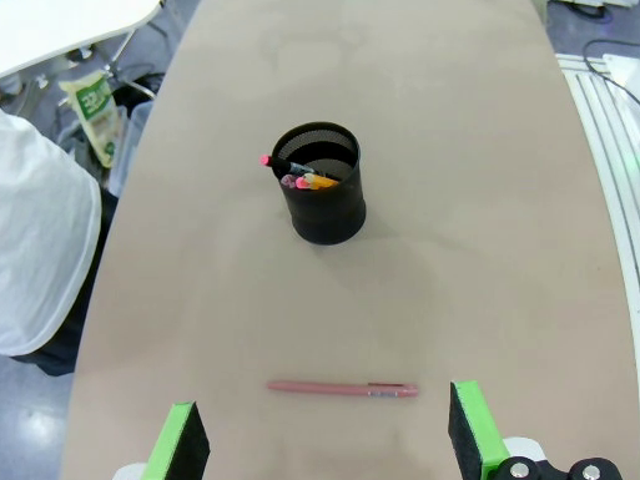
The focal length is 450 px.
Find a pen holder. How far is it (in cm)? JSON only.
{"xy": [327, 216], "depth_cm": 42.8}
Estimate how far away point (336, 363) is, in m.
0.43
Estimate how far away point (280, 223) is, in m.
0.50
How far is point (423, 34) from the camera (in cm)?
59.8
